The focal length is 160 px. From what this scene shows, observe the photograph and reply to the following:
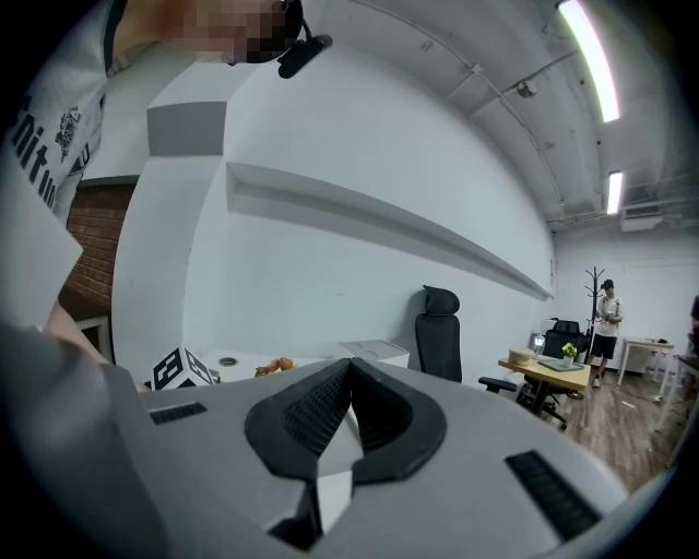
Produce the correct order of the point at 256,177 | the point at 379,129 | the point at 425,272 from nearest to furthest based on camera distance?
the point at 256,177 → the point at 379,129 → the point at 425,272

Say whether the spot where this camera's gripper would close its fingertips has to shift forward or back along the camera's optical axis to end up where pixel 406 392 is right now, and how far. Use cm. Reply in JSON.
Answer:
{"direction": "back", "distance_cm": 4.1}

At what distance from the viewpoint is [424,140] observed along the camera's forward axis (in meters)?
0.828

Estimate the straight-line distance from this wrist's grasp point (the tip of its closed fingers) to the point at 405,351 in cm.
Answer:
65.8

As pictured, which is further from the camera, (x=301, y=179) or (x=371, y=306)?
(x=371, y=306)

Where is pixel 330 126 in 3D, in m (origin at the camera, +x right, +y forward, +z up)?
(-0.099, 0.615, 0.723)

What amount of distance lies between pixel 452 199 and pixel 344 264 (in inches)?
31.42

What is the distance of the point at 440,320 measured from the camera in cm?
87.7

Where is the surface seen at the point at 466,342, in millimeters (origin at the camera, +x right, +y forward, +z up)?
(965, 1162, -535)

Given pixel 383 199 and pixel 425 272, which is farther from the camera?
pixel 425 272

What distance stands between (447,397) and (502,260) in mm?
1679

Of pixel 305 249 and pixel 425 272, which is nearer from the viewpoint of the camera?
pixel 305 249

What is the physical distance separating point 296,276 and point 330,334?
1.042 feet

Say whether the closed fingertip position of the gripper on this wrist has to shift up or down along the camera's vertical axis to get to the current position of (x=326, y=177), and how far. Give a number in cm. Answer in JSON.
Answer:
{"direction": "up", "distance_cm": 46.5}

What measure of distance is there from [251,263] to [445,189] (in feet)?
3.721

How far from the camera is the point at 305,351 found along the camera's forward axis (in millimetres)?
721

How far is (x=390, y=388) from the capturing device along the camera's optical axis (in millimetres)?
70

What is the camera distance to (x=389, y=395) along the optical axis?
6.9 centimetres

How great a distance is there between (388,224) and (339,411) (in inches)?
35.96

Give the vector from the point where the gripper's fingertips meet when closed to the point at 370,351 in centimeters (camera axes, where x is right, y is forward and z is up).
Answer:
(8.4, 50.6, -23.2)

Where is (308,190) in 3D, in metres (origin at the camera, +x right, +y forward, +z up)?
(-0.193, 0.683, 0.398)

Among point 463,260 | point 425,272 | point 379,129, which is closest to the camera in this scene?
point 379,129

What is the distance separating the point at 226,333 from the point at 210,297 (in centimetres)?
17.2

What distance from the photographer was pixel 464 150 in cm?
101.1

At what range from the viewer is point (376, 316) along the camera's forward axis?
2.808 feet

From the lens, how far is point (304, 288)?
72.9 cm

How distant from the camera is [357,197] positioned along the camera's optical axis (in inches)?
27.37
